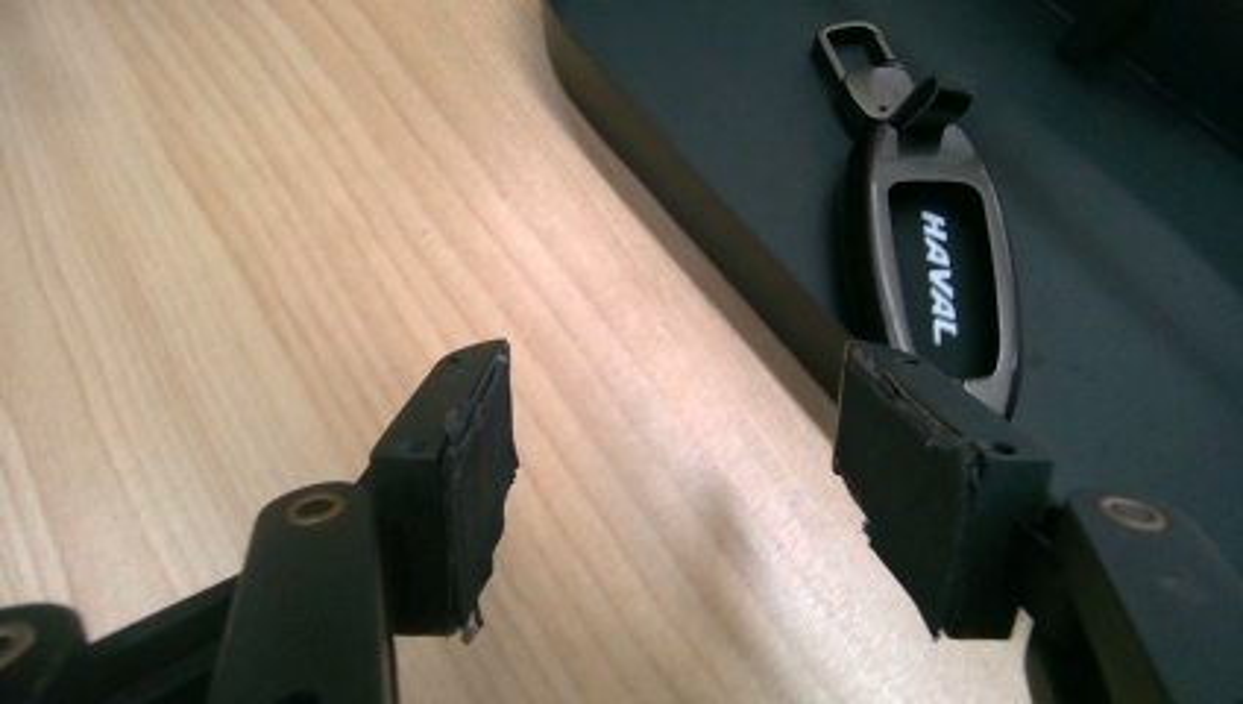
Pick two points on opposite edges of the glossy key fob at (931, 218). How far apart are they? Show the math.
Physical span ≈ 4.0 cm
Endpoints: (846, 227), (1000, 212)
Span in pixels = √((1000 - 846)² + (227 - 212)²) = 155 px
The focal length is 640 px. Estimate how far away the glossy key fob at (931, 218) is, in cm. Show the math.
Distance = focal length · physical span / span in pixels = 640 · 4.0 / 155 = 16.5 cm
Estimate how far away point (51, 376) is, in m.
0.168
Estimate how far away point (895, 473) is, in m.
0.085
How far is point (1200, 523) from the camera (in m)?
0.153
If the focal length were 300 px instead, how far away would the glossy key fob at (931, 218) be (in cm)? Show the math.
Distance = focal length · physical span / span in pixels = 300 · 4.0 / 155 = 7.7 cm
